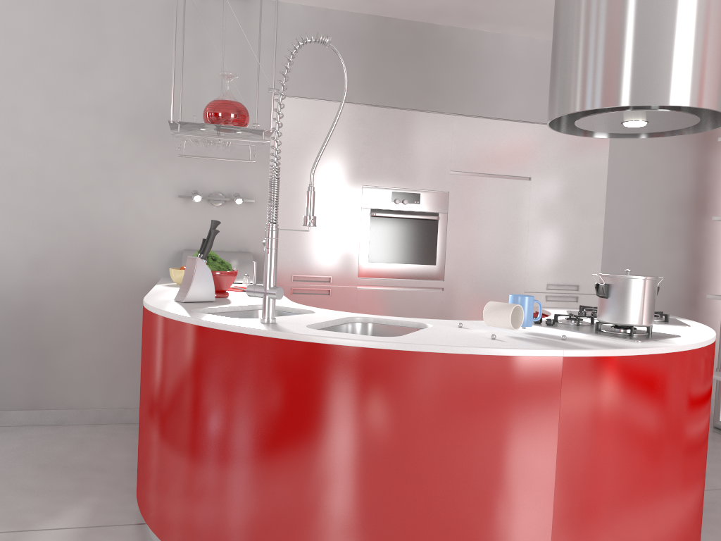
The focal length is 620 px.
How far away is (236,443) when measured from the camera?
1.87 metres

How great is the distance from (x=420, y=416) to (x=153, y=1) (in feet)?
10.2

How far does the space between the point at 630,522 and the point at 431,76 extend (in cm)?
304

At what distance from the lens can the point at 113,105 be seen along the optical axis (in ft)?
11.9

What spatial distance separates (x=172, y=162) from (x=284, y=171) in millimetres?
670

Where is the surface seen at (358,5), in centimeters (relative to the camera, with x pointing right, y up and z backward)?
(-2, 163, -383)

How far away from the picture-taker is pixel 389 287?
4119mm

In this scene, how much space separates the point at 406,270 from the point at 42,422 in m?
2.37

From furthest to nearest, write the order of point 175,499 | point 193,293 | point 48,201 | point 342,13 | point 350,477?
1. point 342,13
2. point 48,201
3. point 193,293
4. point 175,499
5. point 350,477

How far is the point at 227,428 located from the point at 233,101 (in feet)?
5.13

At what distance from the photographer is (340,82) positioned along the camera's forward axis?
395cm

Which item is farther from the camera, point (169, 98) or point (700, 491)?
point (169, 98)

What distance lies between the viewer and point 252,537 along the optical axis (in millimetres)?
1848

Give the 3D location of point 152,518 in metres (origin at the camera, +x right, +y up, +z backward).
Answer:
(-0.73, -0.87, -2.20)

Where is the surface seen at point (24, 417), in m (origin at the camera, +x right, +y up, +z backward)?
(-1.93, -0.84, -3.59)

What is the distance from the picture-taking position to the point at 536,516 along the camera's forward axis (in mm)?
1734

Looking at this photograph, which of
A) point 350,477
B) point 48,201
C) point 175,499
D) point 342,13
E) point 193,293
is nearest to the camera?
point 350,477

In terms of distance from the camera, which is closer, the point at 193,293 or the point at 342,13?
the point at 193,293

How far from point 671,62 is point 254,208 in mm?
2483

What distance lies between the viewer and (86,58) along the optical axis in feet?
11.8

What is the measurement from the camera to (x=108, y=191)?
3.65 meters

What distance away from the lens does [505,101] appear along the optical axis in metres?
4.23

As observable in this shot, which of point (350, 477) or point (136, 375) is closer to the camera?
point (350, 477)
